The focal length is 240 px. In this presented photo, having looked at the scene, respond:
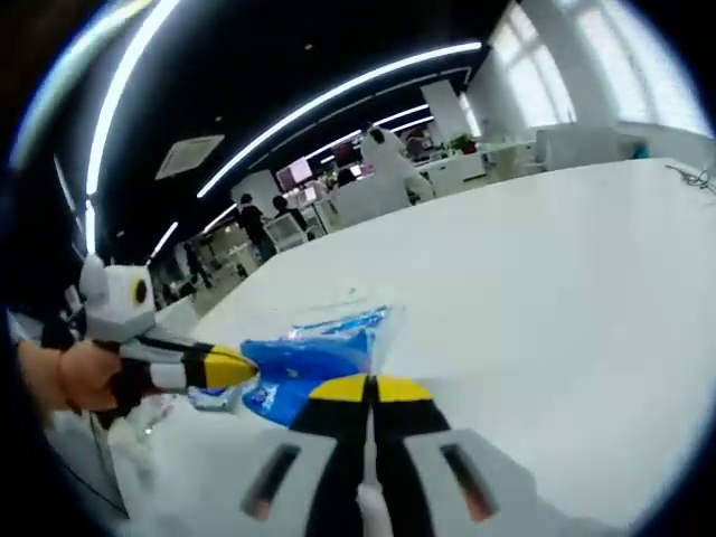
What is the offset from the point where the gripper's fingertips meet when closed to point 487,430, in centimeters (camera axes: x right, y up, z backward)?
(7.6, -6.0, 0.0)

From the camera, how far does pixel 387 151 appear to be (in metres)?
2.261

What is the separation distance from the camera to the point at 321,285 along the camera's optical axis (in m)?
0.522

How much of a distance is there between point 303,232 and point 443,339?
9.171 feet

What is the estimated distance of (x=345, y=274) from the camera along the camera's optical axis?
1.714 ft

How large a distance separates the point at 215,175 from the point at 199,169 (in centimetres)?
49.3

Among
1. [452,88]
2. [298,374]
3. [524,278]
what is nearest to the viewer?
[298,374]

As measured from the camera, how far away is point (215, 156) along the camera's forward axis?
330.5cm

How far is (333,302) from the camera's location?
1.387ft

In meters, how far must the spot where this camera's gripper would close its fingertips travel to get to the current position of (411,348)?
0.125

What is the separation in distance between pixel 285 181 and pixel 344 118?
2716mm

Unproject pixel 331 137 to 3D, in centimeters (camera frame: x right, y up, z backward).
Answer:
(-88.4, 331.2, -498.2)

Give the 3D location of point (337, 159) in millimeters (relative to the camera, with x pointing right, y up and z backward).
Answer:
(-432, 1602, -3015)

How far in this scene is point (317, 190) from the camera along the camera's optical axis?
11.579 feet

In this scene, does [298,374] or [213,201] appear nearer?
[298,374]

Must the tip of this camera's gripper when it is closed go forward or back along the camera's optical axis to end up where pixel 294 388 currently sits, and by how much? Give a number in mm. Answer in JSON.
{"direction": "forward", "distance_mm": 29}

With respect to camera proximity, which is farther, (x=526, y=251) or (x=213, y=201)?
(x=213, y=201)

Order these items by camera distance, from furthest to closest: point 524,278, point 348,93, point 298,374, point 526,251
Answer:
point 348,93, point 526,251, point 524,278, point 298,374

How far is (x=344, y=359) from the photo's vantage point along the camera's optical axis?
141 mm

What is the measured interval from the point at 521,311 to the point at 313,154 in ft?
19.529

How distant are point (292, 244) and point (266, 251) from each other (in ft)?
2.704

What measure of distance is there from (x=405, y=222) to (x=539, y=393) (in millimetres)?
644

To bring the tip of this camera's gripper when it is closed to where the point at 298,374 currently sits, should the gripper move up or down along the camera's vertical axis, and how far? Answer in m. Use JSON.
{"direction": "down", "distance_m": 0.021}

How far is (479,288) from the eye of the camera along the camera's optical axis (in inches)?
11.21

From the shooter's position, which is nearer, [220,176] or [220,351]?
[220,351]

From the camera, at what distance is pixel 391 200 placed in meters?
1.217

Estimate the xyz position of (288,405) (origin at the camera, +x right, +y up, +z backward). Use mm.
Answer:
(-59, -97, -146)
